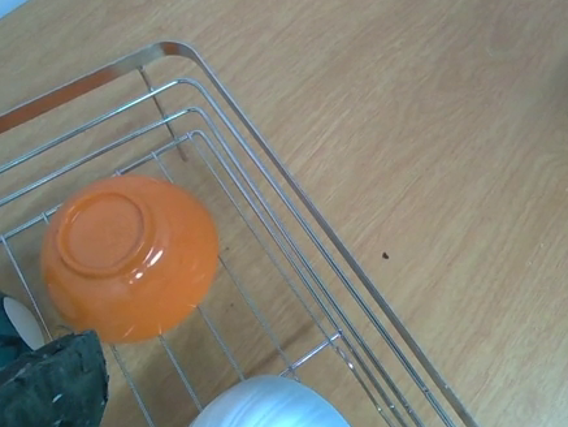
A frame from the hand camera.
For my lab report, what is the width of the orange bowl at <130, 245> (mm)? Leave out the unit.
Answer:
107
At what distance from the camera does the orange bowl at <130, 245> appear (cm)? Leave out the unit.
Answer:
30.3
